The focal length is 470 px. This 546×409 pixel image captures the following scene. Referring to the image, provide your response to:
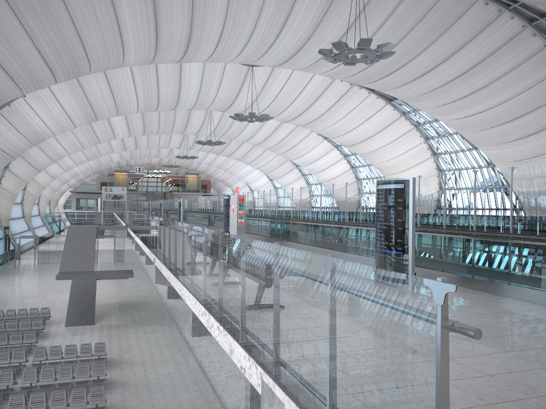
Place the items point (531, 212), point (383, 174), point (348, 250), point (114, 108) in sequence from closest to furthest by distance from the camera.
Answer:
point (531, 212) < point (348, 250) < point (114, 108) < point (383, 174)

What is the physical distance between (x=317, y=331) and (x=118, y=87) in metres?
43.0

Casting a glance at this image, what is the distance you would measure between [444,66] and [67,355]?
96.2 feet

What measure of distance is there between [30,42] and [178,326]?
16.6 meters

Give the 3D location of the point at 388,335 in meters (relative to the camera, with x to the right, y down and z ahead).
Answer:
(0.53, 0.61, 2.19)

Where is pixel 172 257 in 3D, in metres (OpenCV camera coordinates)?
(-2.00, 1.06, 9.43)

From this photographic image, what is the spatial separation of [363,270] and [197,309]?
4.85 metres

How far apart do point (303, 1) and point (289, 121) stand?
89.4 ft

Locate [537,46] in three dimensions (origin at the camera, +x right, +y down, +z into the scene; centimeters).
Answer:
(1740, -1039, 3107)

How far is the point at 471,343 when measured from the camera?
4.74m

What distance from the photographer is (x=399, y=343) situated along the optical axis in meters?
2.11

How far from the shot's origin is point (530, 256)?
23.1ft

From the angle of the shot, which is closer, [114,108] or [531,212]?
[531,212]

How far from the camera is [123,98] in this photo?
43.7m

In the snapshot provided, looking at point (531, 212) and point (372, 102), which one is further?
point (372, 102)

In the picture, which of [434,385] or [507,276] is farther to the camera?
[507,276]

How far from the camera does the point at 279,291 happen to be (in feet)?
11.7

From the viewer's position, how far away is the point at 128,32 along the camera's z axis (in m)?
26.6

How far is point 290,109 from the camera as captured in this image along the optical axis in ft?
165

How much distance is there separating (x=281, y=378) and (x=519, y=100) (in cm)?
3727

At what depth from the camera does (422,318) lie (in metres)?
1.96

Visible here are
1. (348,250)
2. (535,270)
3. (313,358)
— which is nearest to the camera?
(313,358)

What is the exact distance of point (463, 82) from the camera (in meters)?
34.4
